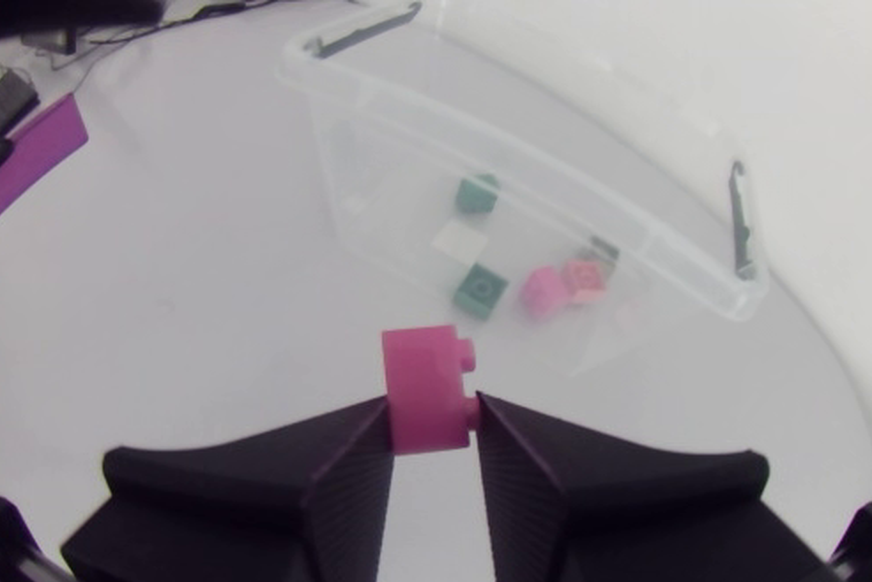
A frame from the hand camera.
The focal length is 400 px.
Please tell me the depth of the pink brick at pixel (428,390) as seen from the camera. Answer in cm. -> 9.6 cm.
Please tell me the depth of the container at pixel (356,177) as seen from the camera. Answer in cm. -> 23.9 cm.
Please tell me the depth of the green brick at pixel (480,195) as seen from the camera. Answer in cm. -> 19.8 cm.
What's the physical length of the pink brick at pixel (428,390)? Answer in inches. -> 1.2 in.
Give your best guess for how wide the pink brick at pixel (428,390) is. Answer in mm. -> 18 mm.
